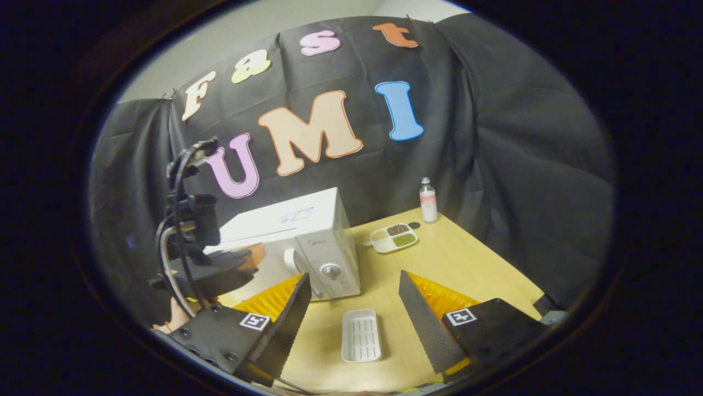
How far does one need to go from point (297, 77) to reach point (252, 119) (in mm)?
277

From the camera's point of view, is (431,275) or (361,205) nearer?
(431,275)

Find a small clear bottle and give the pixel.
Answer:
(428,200)

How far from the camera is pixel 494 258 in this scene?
338 mm

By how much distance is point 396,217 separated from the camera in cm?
75.1

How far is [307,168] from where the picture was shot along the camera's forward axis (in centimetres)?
67.3

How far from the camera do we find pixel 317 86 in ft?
1.802

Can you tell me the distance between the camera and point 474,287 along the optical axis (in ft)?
0.961

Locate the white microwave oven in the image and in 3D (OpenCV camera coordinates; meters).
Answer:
(307, 242), at (-0.085, 0.088, 0.327)

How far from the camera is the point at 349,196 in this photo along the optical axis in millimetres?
729

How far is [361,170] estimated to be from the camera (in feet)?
2.270

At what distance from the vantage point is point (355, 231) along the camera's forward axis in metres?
0.742

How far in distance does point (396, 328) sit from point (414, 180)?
637mm

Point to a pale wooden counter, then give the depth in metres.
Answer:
(467, 264), 0.375 metres

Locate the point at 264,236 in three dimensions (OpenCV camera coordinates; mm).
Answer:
(-189, 84, 345)

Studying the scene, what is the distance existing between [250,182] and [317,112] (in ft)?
1.461

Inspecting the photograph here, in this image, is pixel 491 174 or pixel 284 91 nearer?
pixel 284 91

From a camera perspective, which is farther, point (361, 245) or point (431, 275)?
point (361, 245)

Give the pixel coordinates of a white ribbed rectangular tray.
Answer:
(362, 335)

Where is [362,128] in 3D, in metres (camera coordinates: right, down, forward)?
(0.043, -0.327, 0.628)

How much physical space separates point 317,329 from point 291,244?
25.2cm
